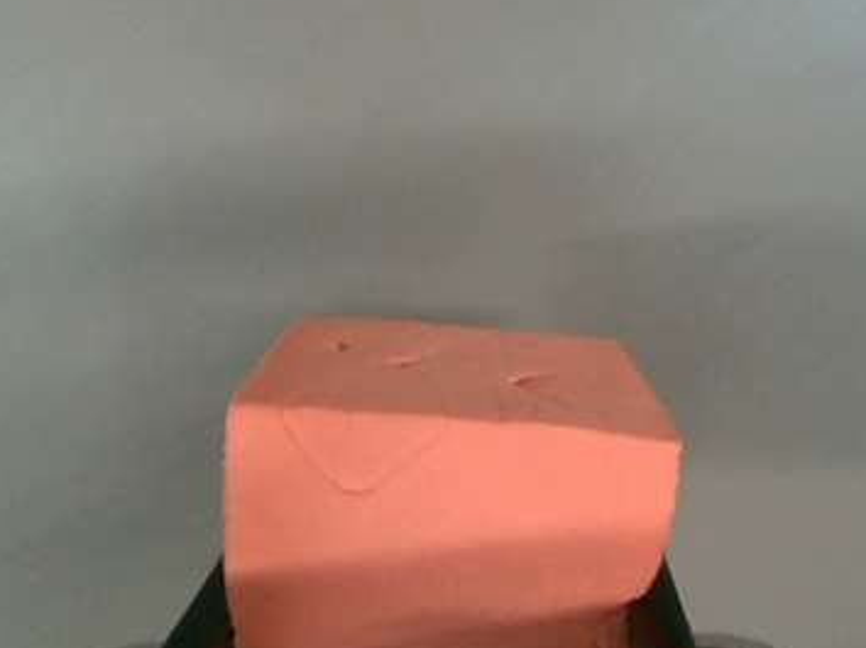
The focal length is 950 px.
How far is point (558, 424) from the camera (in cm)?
12.2
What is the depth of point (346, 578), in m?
0.124
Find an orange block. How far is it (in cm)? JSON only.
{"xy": [453, 492], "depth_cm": 12.2}
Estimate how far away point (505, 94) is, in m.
0.250
